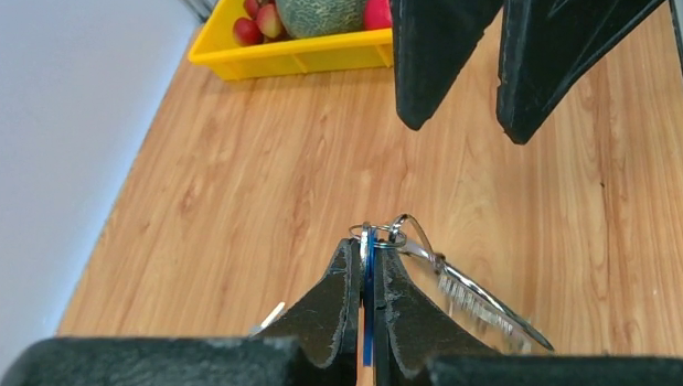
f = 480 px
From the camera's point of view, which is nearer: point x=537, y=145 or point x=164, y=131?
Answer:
point x=537, y=145
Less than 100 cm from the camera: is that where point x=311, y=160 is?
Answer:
yes
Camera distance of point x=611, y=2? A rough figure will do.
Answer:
15 cm
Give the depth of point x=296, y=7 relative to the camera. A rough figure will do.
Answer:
55 cm
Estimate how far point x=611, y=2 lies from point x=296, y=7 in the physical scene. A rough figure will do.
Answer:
45 cm
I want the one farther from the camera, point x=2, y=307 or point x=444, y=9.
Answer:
point x=2, y=307
